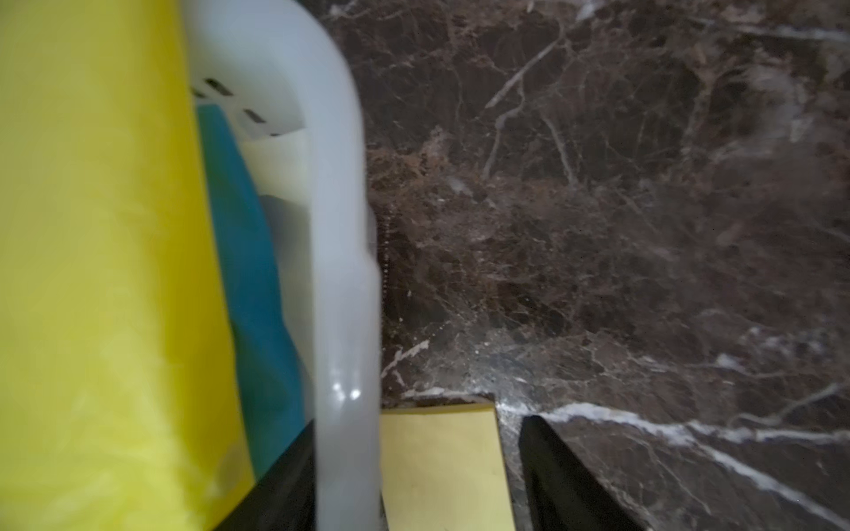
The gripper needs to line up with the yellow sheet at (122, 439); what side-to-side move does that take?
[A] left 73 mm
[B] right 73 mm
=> [A] left 73 mm
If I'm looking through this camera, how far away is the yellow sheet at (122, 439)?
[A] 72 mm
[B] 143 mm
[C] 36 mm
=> [A] 72 mm
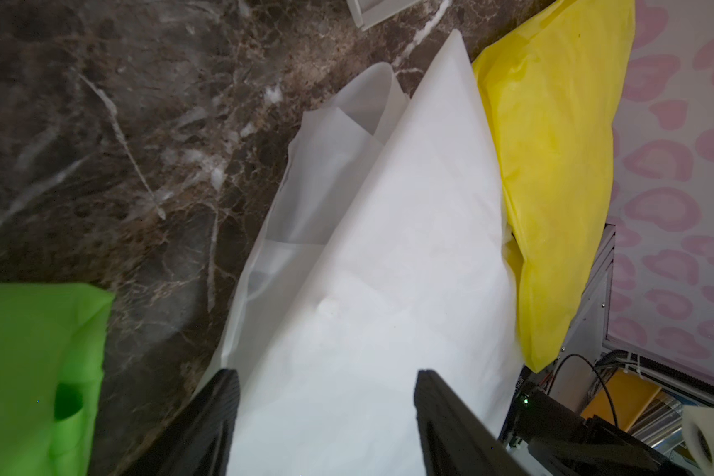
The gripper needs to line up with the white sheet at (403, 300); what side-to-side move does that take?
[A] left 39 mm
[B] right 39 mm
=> [B] right 39 mm
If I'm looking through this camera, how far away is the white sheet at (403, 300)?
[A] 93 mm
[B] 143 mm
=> [B] 143 mm
